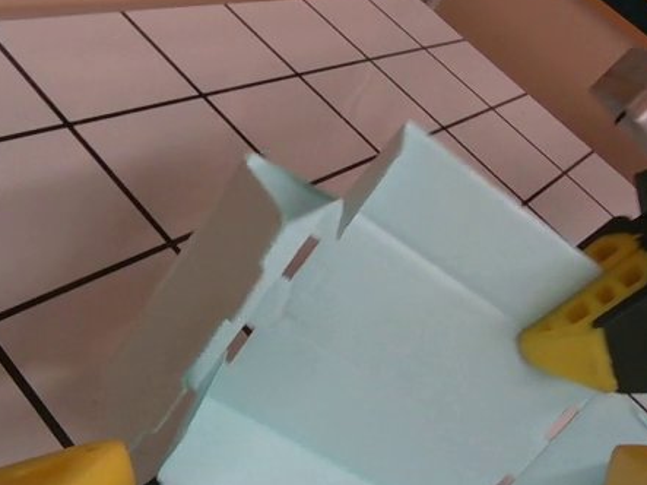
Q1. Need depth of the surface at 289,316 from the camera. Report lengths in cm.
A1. 23.4

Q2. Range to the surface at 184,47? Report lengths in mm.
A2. 447

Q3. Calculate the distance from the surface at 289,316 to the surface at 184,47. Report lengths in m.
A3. 0.291

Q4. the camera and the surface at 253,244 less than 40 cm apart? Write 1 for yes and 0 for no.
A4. 1

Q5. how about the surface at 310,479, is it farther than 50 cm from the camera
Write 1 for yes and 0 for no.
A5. 0

